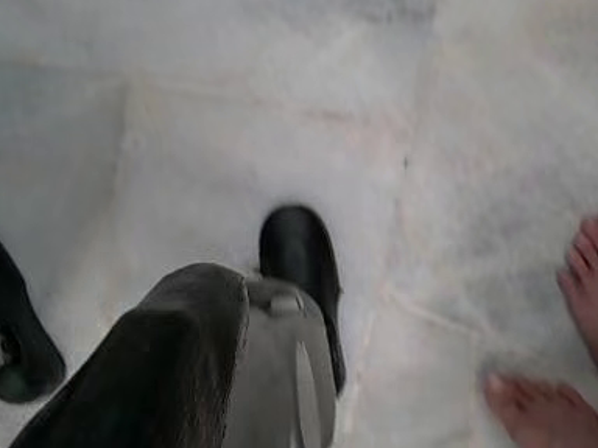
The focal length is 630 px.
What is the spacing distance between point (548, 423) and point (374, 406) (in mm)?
172

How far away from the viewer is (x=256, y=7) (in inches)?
23.04

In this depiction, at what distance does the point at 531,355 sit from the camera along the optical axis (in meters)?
0.631

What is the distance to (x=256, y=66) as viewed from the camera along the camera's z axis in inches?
23.32

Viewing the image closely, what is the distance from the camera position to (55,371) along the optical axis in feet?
1.996

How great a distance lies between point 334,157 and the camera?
1.979 feet

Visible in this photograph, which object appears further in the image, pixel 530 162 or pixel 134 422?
pixel 530 162

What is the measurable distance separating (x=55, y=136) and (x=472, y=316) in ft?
1.439

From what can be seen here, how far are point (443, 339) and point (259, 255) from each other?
0.202 m

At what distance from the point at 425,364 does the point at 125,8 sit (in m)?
0.443

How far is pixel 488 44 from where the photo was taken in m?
0.588

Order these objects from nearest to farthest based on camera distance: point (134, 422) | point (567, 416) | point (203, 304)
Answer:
point (134, 422), point (203, 304), point (567, 416)

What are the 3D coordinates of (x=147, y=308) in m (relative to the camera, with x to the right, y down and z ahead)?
(-0.019, 0.011, 0.081)

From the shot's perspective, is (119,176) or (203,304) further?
(119,176)

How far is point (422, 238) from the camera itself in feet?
2.018

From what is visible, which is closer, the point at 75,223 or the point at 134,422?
the point at 134,422

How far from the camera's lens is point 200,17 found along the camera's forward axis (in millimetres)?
587

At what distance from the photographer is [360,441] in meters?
0.629

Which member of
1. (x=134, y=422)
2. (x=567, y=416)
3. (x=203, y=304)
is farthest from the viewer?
(x=567, y=416)

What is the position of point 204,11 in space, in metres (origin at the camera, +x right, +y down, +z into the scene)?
(-0.086, -0.196, 0.586)

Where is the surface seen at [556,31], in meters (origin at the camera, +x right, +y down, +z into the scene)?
(0.250, -0.187, 0.588)

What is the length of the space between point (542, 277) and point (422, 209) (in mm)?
146

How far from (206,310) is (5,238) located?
596 millimetres
